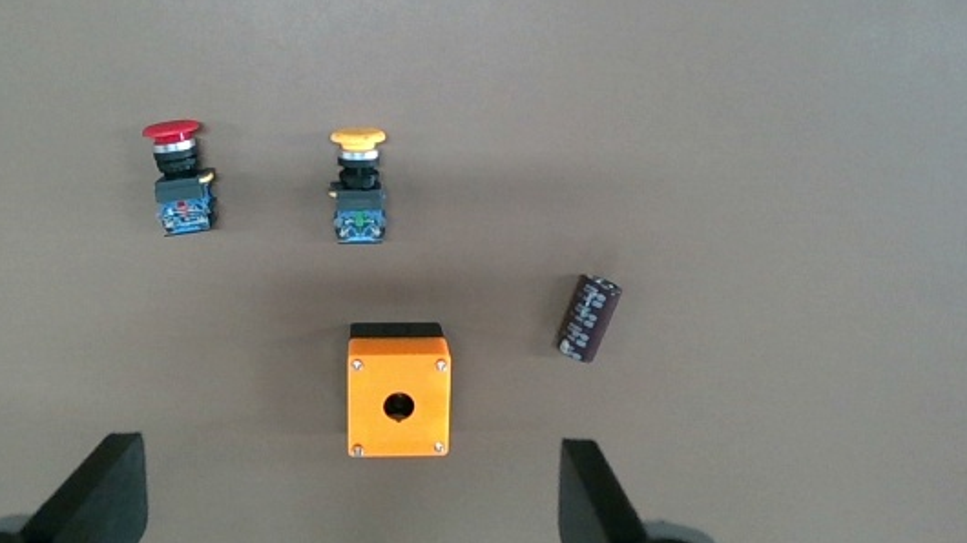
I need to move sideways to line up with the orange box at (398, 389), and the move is 0.009m right.
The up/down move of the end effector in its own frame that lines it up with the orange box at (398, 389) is 0.110m down.
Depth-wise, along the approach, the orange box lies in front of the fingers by 0.318m.
